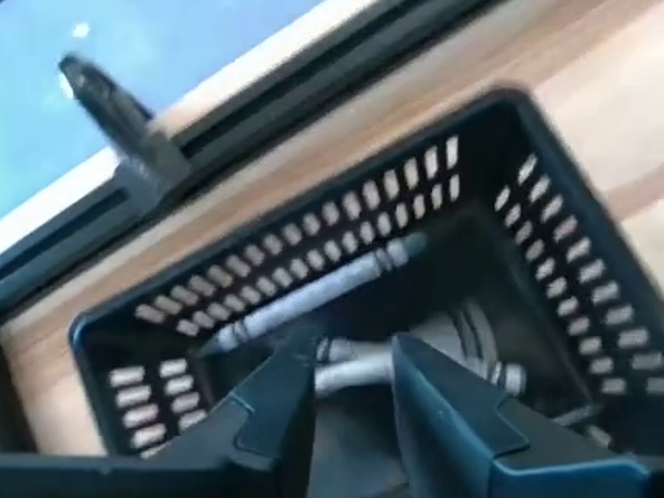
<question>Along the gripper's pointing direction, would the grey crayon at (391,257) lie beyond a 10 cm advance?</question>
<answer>No</answer>
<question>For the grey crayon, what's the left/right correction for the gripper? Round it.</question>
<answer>About 2 cm to the right, I think.</answer>
